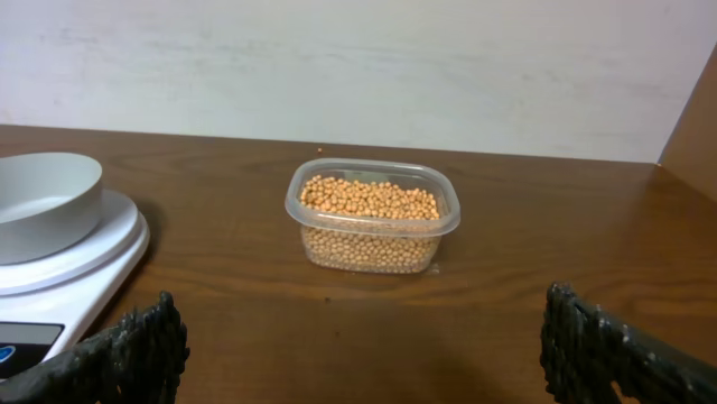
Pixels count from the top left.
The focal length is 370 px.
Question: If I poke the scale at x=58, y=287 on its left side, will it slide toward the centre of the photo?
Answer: yes

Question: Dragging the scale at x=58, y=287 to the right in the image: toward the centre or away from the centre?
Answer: toward the centre

